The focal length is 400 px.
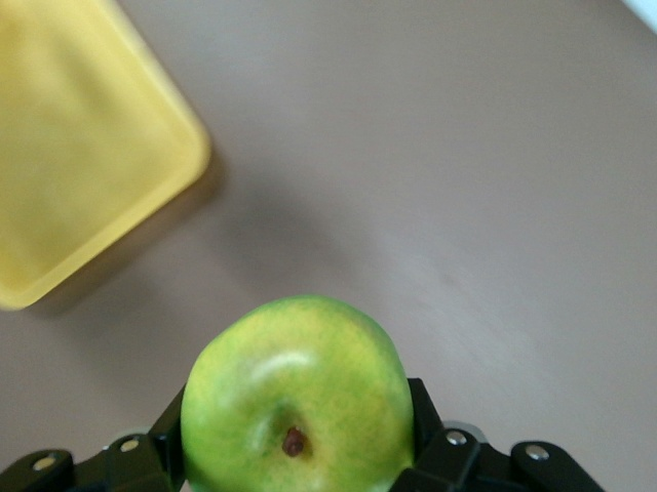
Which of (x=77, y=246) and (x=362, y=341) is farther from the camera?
(x=77, y=246)

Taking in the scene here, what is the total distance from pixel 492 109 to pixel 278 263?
24.7 centimetres

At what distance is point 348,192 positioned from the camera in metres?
0.378

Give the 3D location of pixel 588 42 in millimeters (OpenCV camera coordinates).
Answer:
(232, -185, 354)

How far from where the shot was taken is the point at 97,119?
0.390 meters

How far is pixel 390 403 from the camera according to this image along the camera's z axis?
115 mm

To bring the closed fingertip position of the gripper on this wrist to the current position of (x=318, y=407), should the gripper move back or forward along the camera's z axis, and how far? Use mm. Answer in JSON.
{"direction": "back", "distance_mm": 52}

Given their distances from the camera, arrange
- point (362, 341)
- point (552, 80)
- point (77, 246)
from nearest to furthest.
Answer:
1. point (362, 341)
2. point (552, 80)
3. point (77, 246)

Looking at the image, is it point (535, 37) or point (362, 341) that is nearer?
point (362, 341)

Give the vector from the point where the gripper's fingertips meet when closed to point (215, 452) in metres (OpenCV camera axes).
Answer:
(-0.022, -0.001, -0.052)

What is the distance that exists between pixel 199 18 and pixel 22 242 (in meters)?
0.287

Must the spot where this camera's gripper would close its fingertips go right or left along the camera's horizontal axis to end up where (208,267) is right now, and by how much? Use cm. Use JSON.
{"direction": "left", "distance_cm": 11.0}

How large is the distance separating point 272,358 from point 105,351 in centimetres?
36.9

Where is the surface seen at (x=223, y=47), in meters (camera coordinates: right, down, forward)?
(-0.104, -0.194, 0.383)

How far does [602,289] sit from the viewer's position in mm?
360

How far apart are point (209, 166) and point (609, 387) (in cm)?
43.0

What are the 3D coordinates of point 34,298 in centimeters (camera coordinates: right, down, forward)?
(-28.2, 4.9, 37.4)

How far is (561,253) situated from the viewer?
1.190ft

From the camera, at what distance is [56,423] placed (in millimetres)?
411

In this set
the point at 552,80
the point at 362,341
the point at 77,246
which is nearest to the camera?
the point at 362,341

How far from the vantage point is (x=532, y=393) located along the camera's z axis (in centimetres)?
36.9

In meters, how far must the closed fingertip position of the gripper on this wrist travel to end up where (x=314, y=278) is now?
0.222

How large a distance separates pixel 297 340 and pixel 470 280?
291 millimetres

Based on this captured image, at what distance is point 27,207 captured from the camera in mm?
399

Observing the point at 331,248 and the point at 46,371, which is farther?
the point at 46,371

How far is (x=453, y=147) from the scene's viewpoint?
0.368 meters

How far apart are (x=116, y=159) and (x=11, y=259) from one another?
0.148 meters
